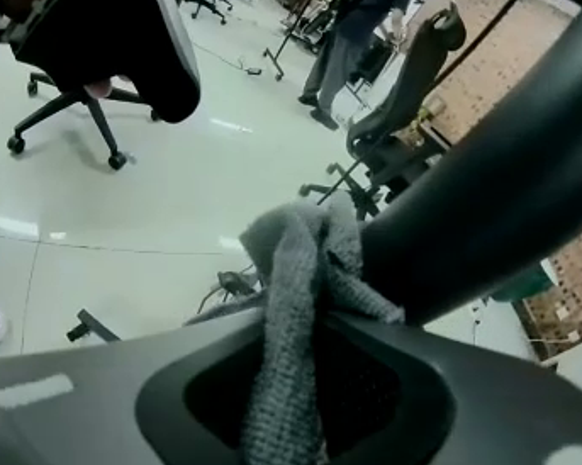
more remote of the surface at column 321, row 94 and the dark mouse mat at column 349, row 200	Dark mouse mat not visible.
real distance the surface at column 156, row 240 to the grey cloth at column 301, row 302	88.3 centimeters.
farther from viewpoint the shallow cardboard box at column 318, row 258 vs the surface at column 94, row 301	Not in frame.
